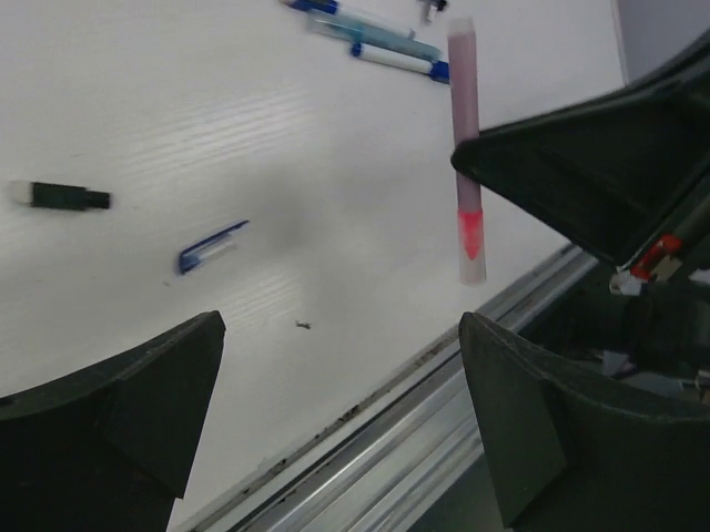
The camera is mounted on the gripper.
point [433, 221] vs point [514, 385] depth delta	26.2 cm
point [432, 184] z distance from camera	35.9 cm
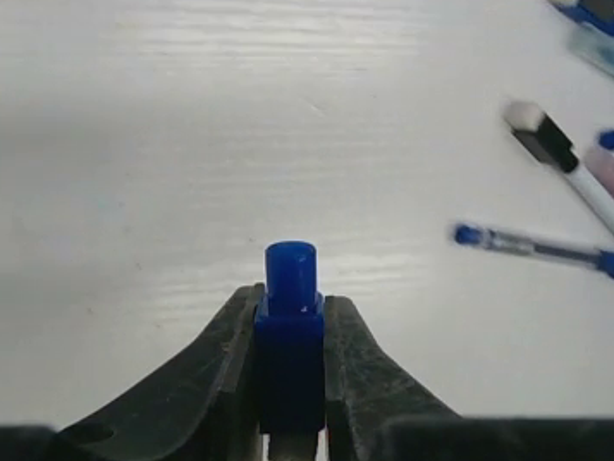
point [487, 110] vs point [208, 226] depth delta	4.3 cm
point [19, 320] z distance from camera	20.7 cm
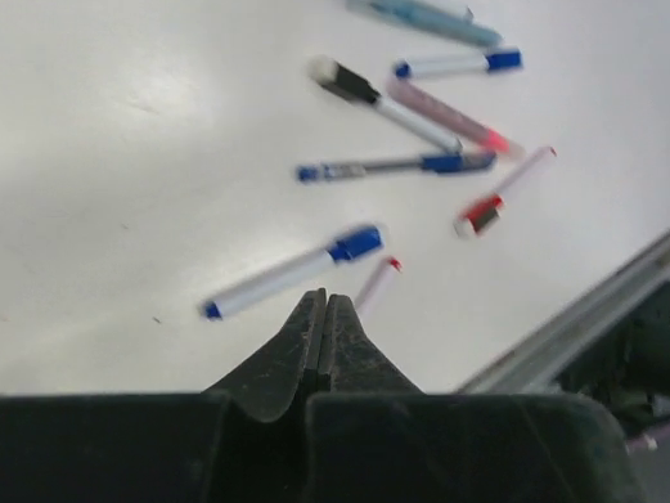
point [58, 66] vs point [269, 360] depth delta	10.9 cm
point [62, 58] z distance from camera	20.2 cm
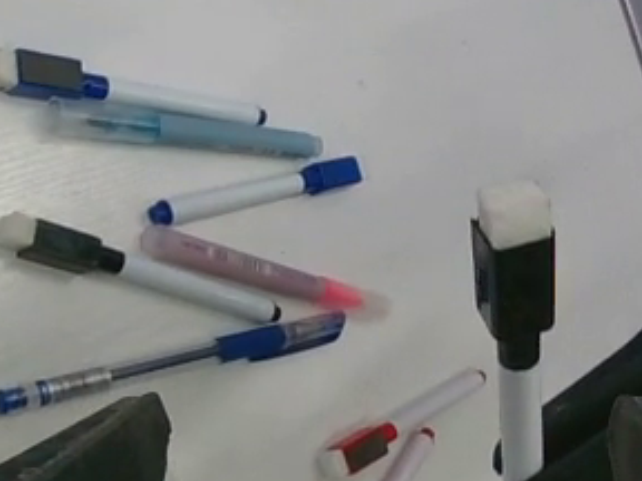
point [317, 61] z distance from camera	40.9 cm
